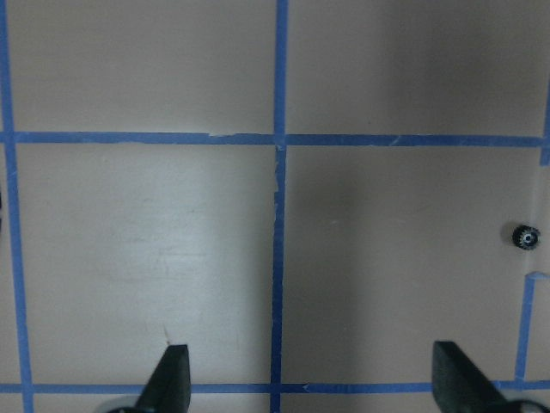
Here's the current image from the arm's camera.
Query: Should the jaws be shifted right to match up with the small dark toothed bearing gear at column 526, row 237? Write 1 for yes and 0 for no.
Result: 1
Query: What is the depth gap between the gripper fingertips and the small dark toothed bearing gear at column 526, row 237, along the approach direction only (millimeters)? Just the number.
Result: 214
